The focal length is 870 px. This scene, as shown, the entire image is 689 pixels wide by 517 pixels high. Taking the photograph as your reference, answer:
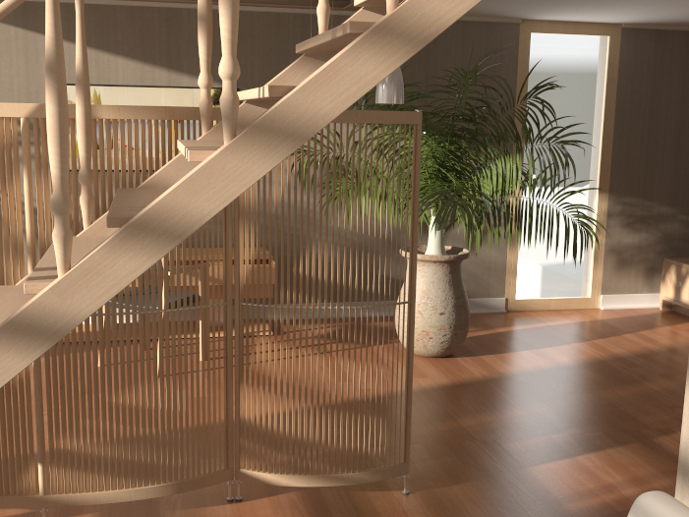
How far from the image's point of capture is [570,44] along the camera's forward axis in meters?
7.19

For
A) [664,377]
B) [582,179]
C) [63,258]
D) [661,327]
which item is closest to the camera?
[63,258]

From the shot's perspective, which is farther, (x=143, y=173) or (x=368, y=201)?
(x=368, y=201)

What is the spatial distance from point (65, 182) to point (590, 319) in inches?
226

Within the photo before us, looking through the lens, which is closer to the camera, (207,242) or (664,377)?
(207,242)

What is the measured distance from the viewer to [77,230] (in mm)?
3229

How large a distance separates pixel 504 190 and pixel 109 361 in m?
3.37

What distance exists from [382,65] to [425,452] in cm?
248

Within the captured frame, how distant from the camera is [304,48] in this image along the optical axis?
2961mm

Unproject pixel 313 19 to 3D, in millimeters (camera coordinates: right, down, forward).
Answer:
(-239, -1820, 6691)

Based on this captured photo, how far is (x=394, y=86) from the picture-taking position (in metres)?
4.17

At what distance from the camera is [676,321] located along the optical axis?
7165 mm

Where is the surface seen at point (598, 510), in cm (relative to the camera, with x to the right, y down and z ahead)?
(107, 107, 366)

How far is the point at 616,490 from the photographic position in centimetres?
385

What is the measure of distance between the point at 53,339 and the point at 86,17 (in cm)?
471

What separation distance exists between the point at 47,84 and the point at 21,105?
3.60 feet

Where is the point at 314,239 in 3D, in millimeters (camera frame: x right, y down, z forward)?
(-120, -75, 3442)

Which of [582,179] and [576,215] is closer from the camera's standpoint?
[576,215]

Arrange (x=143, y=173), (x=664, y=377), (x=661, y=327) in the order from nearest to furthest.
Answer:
(x=143, y=173)
(x=664, y=377)
(x=661, y=327)

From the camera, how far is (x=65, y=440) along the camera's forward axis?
3.35 metres

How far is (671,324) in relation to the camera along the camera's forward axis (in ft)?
23.2

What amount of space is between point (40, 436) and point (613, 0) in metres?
4.55

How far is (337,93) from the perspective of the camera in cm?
225
